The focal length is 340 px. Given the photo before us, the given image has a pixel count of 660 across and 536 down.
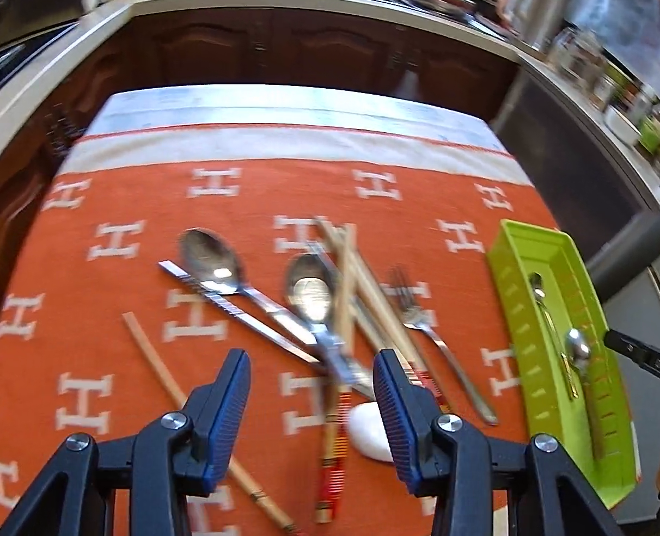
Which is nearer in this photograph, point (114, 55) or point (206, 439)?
point (206, 439)

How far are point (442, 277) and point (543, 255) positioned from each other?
0.156m

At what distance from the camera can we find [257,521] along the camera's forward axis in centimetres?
16.6

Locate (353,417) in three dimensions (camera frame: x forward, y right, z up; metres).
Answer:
(0.217, 0.018, -0.104)

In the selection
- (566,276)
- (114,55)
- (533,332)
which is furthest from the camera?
(114,55)

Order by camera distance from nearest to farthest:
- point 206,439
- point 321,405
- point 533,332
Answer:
point 206,439 → point 321,405 → point 533,332

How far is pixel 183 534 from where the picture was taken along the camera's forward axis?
4.1cm

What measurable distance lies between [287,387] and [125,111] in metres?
0.441

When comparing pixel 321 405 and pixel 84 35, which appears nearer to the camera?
pixel 321 405

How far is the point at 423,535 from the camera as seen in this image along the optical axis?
17.4 centimetres

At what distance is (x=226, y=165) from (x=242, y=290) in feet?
0.522

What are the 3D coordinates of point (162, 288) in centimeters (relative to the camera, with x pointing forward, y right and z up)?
(24.6, -13.5, -1.6)

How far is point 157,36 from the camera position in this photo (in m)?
0.598

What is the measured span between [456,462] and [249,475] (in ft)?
0.566

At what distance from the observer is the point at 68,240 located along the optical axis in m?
0.249

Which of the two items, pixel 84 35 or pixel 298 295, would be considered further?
pixel 84 35

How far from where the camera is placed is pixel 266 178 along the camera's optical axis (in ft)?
1.106

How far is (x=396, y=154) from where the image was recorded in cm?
40.7

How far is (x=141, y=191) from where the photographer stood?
298mm

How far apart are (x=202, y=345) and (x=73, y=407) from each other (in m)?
0.115

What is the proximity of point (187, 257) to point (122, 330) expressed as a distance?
0.078 metres

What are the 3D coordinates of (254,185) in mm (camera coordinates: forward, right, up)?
(329, -76, 85)

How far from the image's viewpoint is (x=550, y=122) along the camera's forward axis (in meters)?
0.710
